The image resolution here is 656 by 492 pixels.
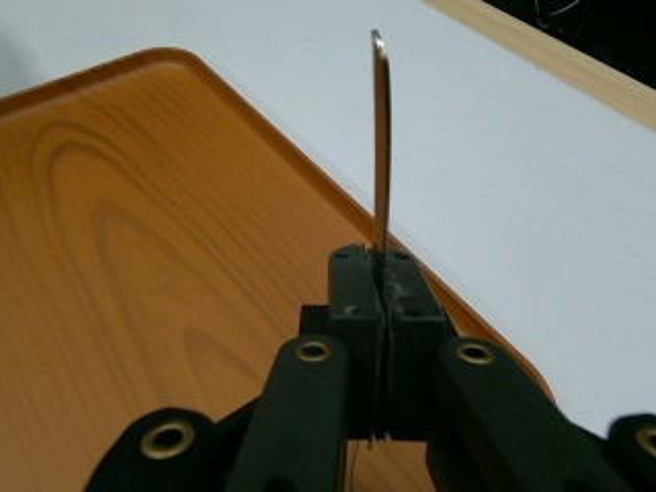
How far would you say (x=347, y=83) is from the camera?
1.177 feet

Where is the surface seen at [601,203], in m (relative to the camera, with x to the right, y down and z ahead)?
(0.179, -0.028, 0.292)

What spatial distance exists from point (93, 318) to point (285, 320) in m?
0.098

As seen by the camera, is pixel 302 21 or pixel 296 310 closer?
pixel 296 310

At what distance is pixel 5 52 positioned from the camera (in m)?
0.367

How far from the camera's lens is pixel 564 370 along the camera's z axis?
22.3 cm

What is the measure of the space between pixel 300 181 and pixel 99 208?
4.89 inches

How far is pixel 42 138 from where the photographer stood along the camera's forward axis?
30.3cm

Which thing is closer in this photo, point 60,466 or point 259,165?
point 60,466

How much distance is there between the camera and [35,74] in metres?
0.350

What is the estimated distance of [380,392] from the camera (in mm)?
80

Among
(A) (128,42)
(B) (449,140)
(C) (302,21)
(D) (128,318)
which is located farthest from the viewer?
(C) (302,21)

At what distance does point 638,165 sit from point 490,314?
0.180m

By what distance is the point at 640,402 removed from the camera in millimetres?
215

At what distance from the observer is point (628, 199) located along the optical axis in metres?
0.296

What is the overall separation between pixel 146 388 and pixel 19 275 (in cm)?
10.3

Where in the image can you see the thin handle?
[382, 144]

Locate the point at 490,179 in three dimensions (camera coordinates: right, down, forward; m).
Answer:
(0.109, -0.045, 0.301)
